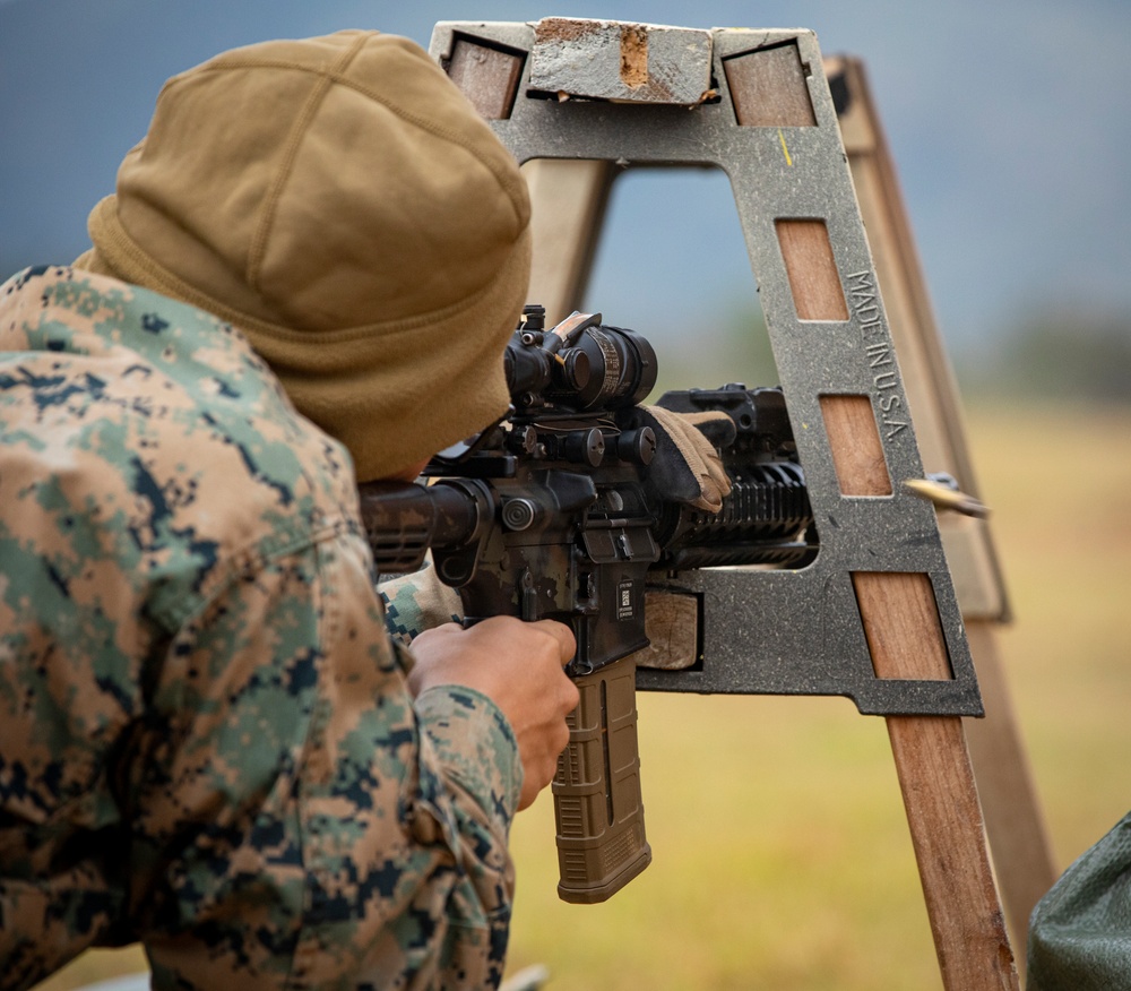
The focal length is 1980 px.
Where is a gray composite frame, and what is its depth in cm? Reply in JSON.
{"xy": [810, 367], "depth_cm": 102.6}
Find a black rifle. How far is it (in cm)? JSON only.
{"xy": [592, 542], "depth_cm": 95.3}
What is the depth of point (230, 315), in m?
0.689
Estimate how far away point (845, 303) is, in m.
1.026
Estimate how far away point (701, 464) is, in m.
0.995
